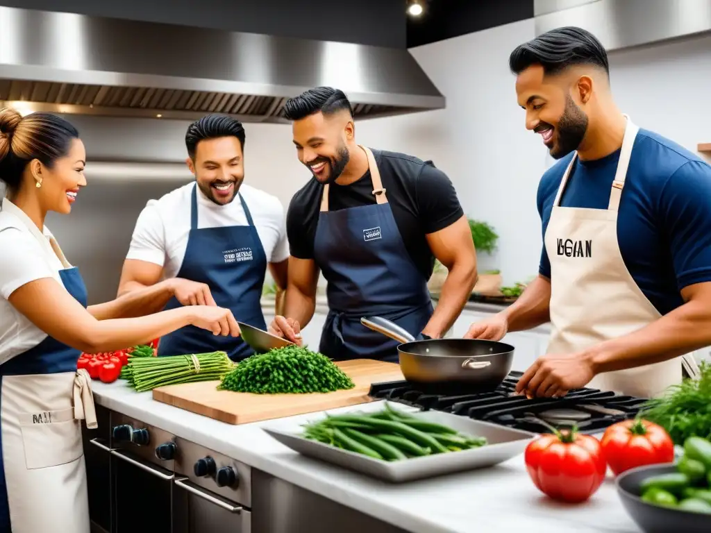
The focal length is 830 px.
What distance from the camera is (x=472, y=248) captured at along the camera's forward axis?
119 inches

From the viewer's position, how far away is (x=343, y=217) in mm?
2963

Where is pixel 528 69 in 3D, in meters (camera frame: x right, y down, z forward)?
(0.44, -0.51, 2.15)

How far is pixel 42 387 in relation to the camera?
6.98 feet

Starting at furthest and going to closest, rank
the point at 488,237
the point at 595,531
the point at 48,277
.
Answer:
the point at 488,237 → the point at 48,277 → the point at 595,531

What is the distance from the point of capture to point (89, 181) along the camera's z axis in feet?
15.5

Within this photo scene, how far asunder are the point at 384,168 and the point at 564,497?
5.93ft

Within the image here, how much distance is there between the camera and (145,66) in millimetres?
4102

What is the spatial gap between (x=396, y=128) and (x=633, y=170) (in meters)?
3.94

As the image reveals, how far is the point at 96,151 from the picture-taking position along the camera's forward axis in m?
4.72

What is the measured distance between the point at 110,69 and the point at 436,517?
10.6 ft

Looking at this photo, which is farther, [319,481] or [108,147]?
[108,147]

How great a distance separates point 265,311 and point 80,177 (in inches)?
118

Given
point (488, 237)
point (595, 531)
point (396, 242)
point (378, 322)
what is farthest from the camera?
point (488, 237)

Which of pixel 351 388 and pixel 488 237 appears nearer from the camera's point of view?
pixel 351 388

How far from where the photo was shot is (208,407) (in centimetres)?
207

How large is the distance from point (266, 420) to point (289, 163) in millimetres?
3986

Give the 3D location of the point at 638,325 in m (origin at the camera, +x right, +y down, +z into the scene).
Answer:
(0.72, 0.15, 2.11)

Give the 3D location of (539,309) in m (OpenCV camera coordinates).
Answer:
(0.56, 0.13, 2.52)

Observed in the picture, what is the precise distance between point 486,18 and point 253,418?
14.2 feet

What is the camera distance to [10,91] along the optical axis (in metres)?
4.14

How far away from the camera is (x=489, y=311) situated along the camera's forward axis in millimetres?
4715

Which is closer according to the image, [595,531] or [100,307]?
[595,531]
